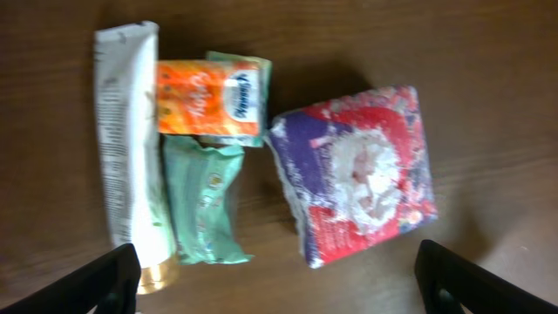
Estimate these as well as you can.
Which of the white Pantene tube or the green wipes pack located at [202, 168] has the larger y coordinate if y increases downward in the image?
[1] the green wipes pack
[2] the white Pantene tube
2

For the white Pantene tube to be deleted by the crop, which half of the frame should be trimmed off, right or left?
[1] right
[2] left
2

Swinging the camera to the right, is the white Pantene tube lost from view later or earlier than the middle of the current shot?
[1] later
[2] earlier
2

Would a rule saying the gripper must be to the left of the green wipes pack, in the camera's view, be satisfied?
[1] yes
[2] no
2

